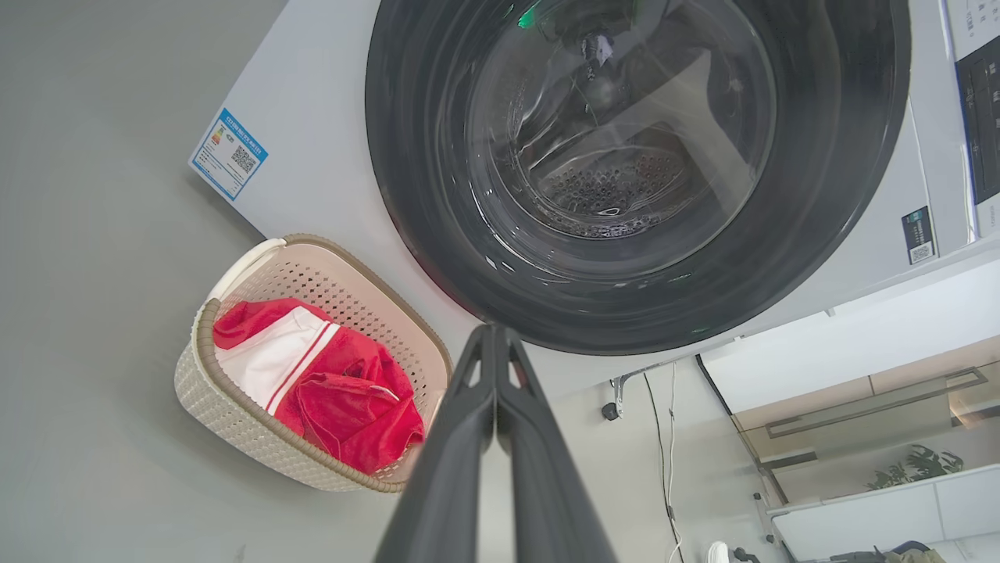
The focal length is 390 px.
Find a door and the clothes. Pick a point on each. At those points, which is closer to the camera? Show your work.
Door: at (812, 234), depth ≈ 33.9 cm
Clothes: at (344, 390), depth ≈ 40.3 cm
Depths: 33.9 < 40.3
Answer: door
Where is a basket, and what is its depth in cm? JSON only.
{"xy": [233, 422], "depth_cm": 31.1}
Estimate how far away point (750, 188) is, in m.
0.37
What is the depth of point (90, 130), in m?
0.41
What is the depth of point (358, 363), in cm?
41.9
